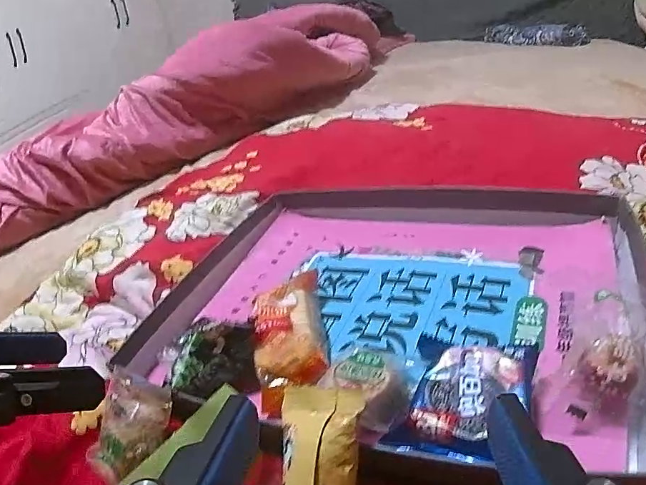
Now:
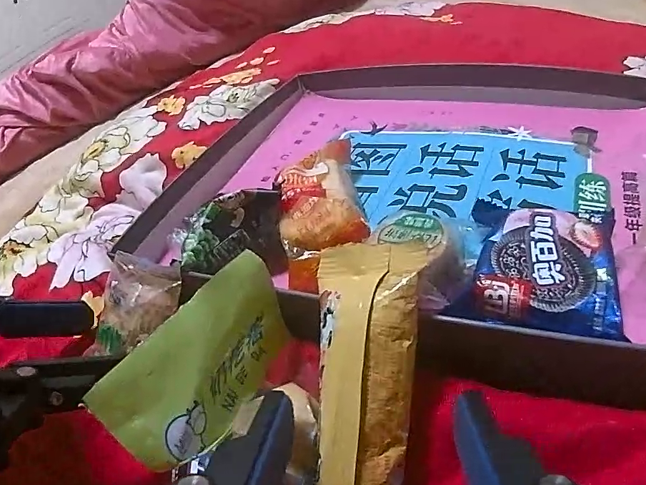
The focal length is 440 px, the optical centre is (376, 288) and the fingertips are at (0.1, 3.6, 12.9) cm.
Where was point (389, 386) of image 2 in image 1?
out of view
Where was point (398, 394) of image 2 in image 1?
out of view
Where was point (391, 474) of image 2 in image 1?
out of view
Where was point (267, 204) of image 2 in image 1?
[243, 336]
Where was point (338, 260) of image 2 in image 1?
[297, 397]
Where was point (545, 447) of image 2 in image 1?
out of view
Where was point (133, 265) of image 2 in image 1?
[129, 380]
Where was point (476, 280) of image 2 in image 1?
[411, 412]
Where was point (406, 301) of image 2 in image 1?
[347, 437]
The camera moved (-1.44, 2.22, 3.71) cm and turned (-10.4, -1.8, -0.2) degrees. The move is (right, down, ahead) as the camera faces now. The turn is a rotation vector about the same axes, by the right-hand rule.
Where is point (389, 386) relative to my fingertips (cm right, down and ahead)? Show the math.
In image 1: out of view, so can't triangulate
Depth by eye ≈ 12.2 cm
Right of the camera = (x - centre x) · depth / focal length = (389 - 376) · 12.2 / 440 = 0.4 cm
Down from the camera = (y - centre y) · depth / focal length = (386 - 288) · 12.2 / 440 = 2.7 cm
Offset = (right, down, depth) - fingertips = (0.4, 2.7, 12.2) - (0.1, 3.6, 12.9) = (0.3, -0.9, -0.7) cm
Between the fingers? maybe
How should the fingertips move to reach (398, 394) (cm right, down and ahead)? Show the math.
In image 1: out of view, so can't triangulate
Depth by eye ≈ 12.4 cm
Right of the camera = (x - centre x) · depth / focal length = (398 - 376) · 12.4 / 440 = 0.6 cm
Down from the camera = (y - centre y) · depth / focal length = (394 - 288) · 12.4 / 440 = 3.0 cm
Offset = (right, down, depth) - fingertips = (0.6, 3.0, 12.4) - (0.1, 3.6, 12.9) = (0.5, -0.6, -0.5) cm
Between the fingers? yes
